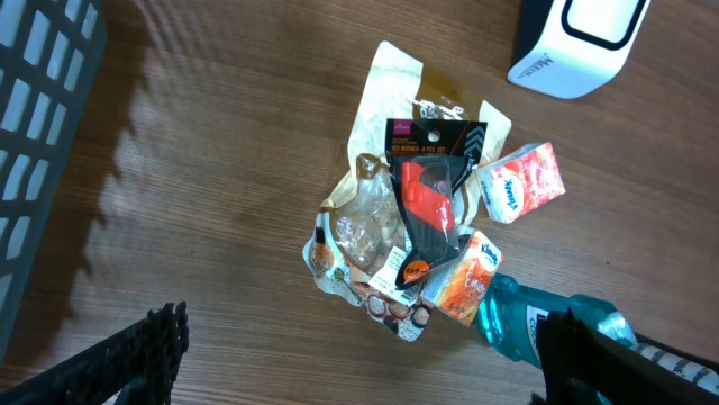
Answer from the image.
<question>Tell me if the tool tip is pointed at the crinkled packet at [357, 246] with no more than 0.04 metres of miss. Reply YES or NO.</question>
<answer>NO</answer>
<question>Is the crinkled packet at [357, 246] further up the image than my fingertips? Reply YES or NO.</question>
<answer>YES</answer>
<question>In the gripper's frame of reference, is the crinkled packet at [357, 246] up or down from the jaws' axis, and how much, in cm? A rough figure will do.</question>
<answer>down: 9 centimetres</answer>
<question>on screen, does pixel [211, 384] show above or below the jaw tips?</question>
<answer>below</answer>
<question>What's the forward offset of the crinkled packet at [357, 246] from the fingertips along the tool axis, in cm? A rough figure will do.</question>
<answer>18 centimetres</answer>
